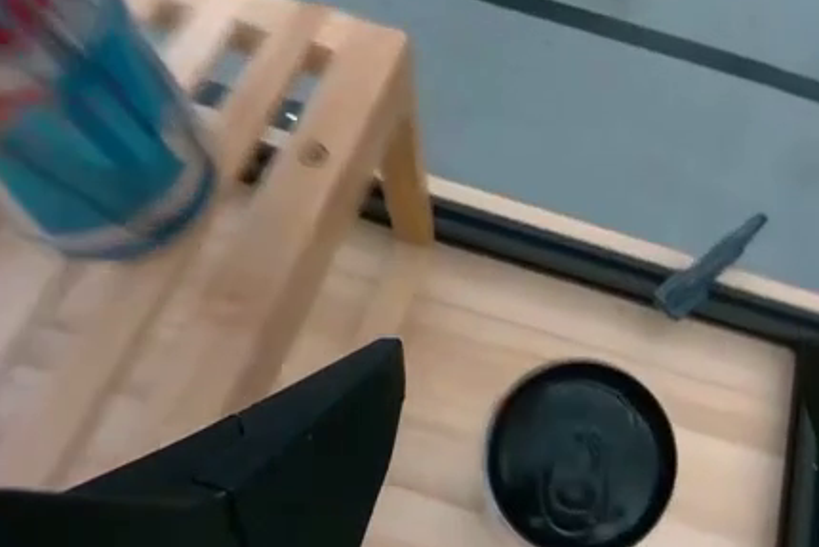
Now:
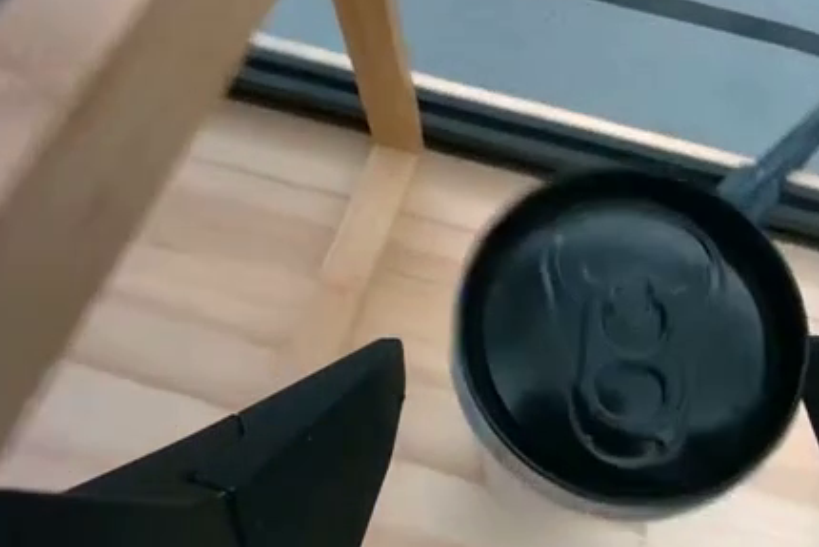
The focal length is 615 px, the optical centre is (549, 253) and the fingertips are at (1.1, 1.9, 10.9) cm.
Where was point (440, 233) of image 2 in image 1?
[445, 312]
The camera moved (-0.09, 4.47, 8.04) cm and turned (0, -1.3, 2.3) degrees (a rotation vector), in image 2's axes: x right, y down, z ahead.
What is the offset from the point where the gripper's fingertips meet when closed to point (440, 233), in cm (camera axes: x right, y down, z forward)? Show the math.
In image 1: (445, 312)
Lens distortion: small
Corrected for the turn = (445, 312) rotated by (0, 1.3, -2.3) degrees = (462, 316)
Disparity in y = 316 - 233 = 83 px
Pixels from centre = 316 - 253 = 63 px
Depth = (focal length * move down - pixels from centre * move ahead) / disparity = (615 * 4.47 - 63 * 8.04) / 83 = (2749.05 - 506.52) / 83 = 2242.53 / 83 = 27.0 cm
Right of the camera = (x - centre x) * depth / focal length = (440 - 549) * 27.0 / 615 = -4.8 cm
Down from the camera = (y - centre y) * depth / focal length = (233 - 253) * 27.0 / 615 = -0.9 cm
Offset = (right, down, depth) - fingertips = (-4.8, -0.9, 27.0) - (1.1, 1.9, 10.9) = (-5.9, -2.8, 16.1) cm
Would closing now pinch that exact spot? no
